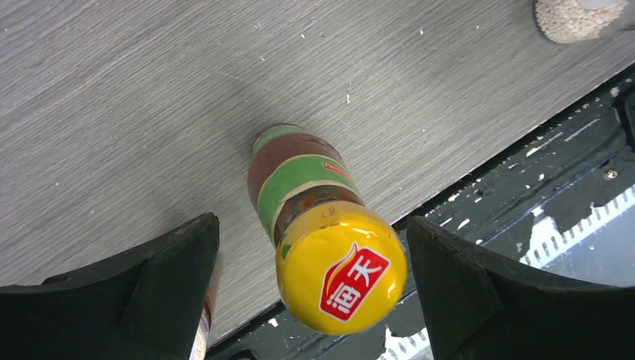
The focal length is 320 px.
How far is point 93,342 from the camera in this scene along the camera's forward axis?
6.5 centimetres

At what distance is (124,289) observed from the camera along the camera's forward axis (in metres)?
0.07

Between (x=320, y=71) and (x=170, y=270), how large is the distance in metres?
0.19

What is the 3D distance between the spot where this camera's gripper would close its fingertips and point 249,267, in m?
0.15

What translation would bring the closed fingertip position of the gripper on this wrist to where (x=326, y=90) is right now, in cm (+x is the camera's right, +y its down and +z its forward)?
(1.0, -8.9, 10.2)

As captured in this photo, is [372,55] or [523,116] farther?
[523,116]

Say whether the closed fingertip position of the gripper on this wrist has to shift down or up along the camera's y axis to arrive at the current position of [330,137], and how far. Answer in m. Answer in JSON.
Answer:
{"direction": "up", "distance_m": 0.054}

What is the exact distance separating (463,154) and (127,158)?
27.4 centimetres

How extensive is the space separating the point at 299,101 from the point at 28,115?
0.19 meters

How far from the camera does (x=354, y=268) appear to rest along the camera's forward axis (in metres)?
0.08

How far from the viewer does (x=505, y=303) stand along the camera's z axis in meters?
0.07

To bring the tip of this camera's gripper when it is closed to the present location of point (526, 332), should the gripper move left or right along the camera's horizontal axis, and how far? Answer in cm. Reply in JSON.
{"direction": "right", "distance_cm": 4.4}

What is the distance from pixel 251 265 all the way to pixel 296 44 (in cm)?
18.1

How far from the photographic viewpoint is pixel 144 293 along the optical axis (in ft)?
0.27

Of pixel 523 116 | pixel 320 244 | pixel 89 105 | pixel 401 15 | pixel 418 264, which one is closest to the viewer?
pixel 320 244

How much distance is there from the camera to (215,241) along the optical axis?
14.2 cm

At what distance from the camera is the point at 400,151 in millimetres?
275

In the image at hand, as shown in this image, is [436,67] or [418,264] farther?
[436,67]

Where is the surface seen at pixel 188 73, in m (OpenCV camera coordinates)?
(-0.092, -0.078, 0.231)

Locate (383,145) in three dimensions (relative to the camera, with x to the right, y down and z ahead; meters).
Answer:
(0.056, -0.031, 0.271)

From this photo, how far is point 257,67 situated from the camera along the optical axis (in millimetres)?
239

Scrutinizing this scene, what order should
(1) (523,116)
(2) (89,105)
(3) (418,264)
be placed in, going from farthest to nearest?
(1) (523,116)
(2) (89,105)
(3) (418,264)

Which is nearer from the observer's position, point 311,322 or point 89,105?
point 311,322

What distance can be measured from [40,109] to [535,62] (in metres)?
0.39

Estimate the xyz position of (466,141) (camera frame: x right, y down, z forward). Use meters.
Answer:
(0.131, -0.036, 0.284)

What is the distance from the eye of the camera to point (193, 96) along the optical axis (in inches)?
9.26

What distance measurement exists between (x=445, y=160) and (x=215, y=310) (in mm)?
239
